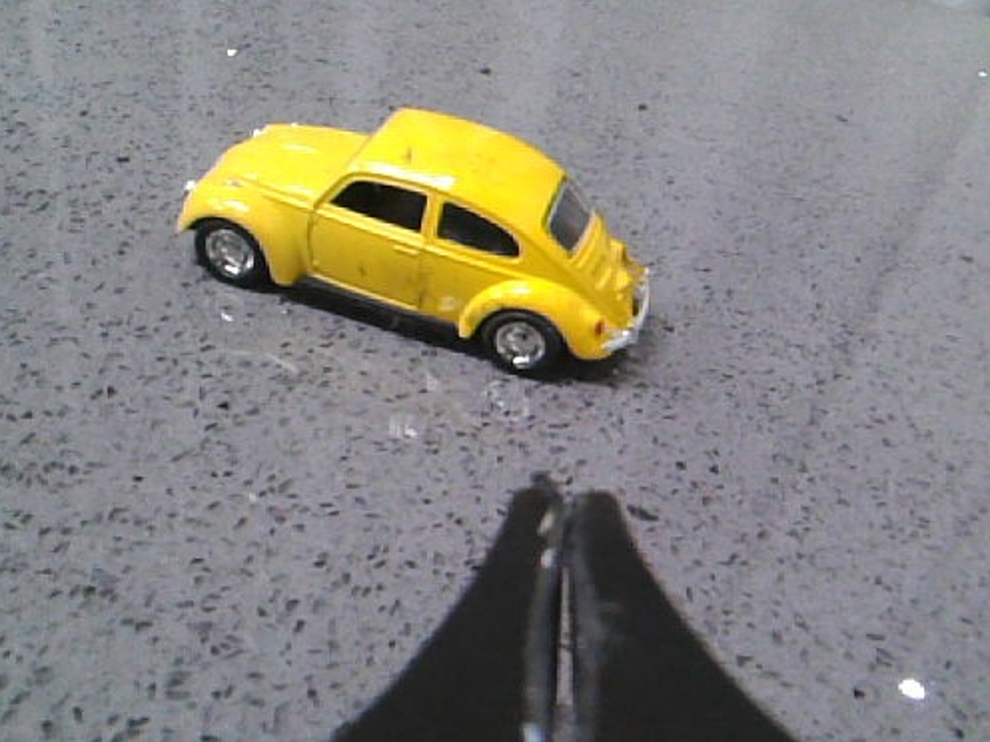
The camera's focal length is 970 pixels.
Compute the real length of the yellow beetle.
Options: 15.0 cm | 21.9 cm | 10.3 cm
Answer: 10.3 cm
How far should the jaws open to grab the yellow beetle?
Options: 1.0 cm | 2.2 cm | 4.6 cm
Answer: 4.6 cm
